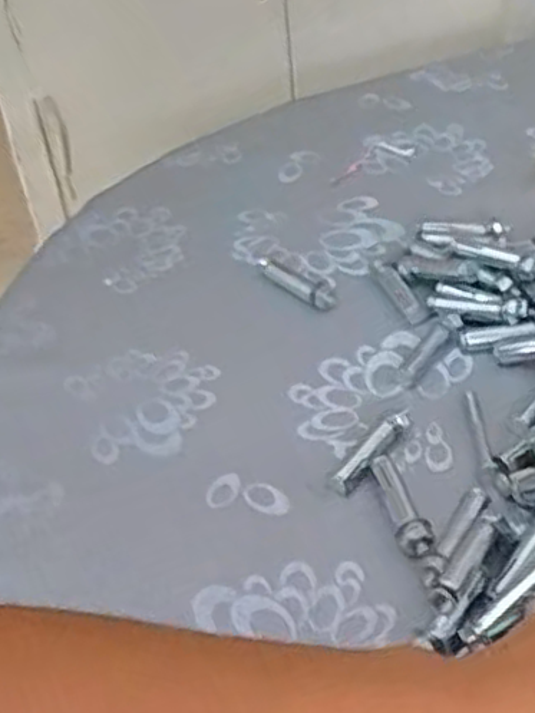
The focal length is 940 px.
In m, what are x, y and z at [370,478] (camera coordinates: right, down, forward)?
(0.049, 0.057, 0.447)

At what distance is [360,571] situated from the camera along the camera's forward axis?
416 millimetres

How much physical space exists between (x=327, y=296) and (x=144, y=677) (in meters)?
0.266

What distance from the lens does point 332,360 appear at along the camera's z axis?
50.2 cm

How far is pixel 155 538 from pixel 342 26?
1.074m

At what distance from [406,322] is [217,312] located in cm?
10.8

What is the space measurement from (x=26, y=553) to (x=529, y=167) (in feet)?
1.307

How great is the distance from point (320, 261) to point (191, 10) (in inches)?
32.76

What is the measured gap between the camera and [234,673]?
31.5 centimetres

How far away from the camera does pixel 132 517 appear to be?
441mm

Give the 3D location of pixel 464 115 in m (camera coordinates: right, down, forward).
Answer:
(0.143, -0.175, 0.667)

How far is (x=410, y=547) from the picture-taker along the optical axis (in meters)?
0.406

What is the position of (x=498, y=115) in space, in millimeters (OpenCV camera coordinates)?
(167, -174, 661)

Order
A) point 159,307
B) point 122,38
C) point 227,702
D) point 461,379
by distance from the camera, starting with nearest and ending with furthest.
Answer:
point 227,702 → point 461,379 → point 159,307 → point 122,38

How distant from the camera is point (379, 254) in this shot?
0.562 metres

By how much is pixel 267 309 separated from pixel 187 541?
0.156m

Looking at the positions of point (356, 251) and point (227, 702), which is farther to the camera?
point (356, 251)

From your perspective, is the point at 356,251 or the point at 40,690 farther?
the point at 356,251

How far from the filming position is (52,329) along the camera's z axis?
53.5 centimetres

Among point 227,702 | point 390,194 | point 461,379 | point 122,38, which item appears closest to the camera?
point 227,702

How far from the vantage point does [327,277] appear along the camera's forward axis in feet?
1.798

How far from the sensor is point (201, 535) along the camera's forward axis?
1.427 ft

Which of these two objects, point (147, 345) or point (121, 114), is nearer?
point (147, 345)
